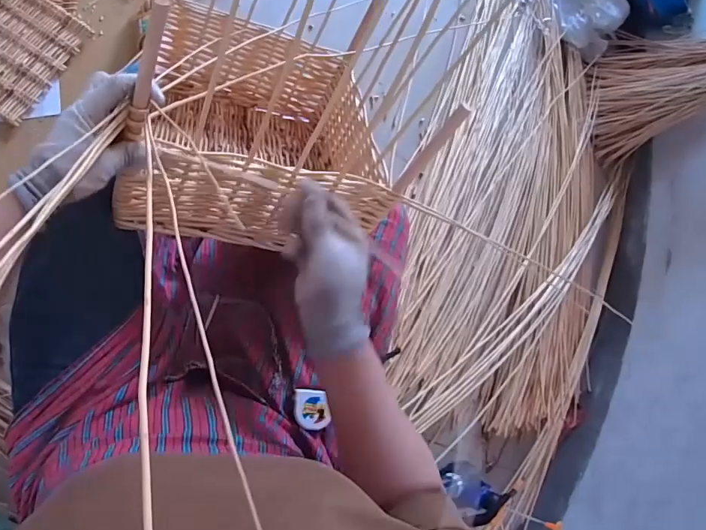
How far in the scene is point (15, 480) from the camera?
0.368 metres

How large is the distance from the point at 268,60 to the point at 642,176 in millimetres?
1680

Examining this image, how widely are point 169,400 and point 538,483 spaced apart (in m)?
1.319

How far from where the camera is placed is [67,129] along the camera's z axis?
1.041 ft

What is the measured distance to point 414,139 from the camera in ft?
3.768

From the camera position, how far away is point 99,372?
1.380 ft

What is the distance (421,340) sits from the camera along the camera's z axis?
3.670 feet

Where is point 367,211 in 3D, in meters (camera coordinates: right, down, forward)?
(0.017, -0.062, 0.540)

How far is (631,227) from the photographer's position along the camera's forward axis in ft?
5.231

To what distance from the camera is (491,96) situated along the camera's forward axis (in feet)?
4.208

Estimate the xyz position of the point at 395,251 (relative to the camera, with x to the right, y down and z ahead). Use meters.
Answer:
(0.057, -0.017, 0.611)

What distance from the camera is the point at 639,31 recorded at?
1.845 metres

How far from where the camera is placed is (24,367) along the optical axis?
0.399 m

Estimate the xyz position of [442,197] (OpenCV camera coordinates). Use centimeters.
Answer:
(22.6, -16.1, 113.5)

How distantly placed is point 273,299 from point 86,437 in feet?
0.981
